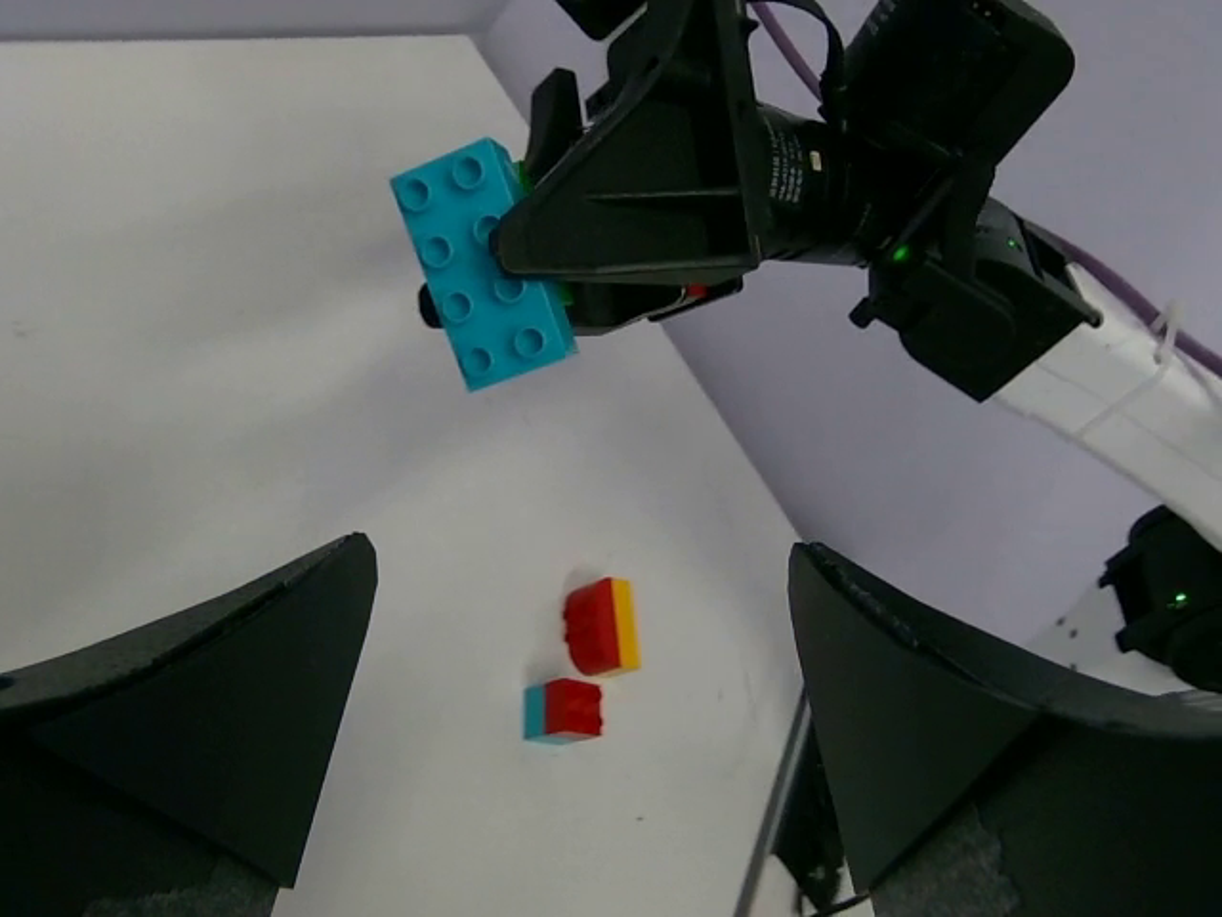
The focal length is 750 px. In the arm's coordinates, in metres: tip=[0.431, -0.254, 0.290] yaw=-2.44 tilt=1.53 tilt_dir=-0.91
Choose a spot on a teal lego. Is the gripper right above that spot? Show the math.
Teal lego: at (506, 325)
Going straight down, the gripper lands at: (138, 778)
Offset right in the picture ≈ -0.010 m (as if seen from straight overhead; perspective puts the point's pixel right of the landing spot)
Offset up in the picture ≈ 0.072 m
Picture right, in the arm's axes = (cos(yaw), sin(yaw)) = (cos(-2.44), sin(-2.44)) = (-0.764, -0.645)
Picture up, in the arm's axes = (-sin(yaw), cos(yaw)) = (0.645, -0.764)
Move = offset right · picture right + offset up · picture up = -0.010 · (-0.764, -0.645) + 0.072 · (0.645, -0.764) = (0.054, -0.049) m
Target = tip + move = (0.431, -0.254) + (0.054, -0.049) = (0.485, -0.303) m
Length of the move = √(0.054² + (-0.049)²) = 0.073 m
Lined up (within 0.02 m)? 0.073 ≥ 0.02, so no
